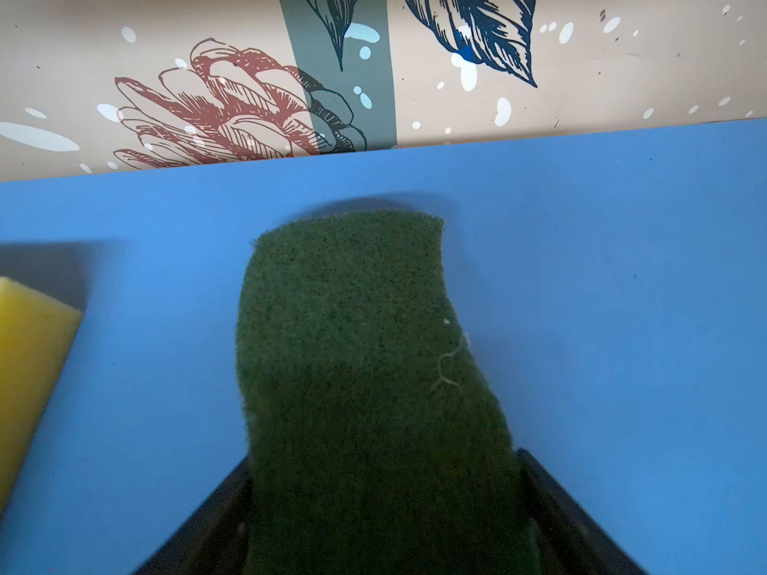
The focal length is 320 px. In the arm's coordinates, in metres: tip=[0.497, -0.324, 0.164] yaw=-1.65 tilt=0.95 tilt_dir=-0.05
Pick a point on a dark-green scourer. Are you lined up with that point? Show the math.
Dark-green scourer: at (349, 324)
Where the gripper would land if it went straight down: (381, 467)
Error right in the picture ≈ -0.008 m
Error up in the picture ≈ 0.034 m
Picture right, in the arm's axes = (cos(yaw), sin(yaw)) = (cos(-1.65), sin(-1.65)) = (-0.079, -0.997)
Picture up, in the arm's axes = (-sin(yaw), cos(yaw)) = (0.997, -0.079)
Move = error right * picture right + error up * picture up = -0.008 * (-0.079, -0.997) + 0.034 * (0.997, -0.079) = (0.035, 0.005) m
Target = tip + move = (0.497, -0.324) + (0.035, 0.005) = (0.532, -0.319) m
Distance to move = sqrt(0.035^2 + 0.005^2) = 0.035 m
Lined up (within 0.02 m)? 0.035 >= 0.02, so no
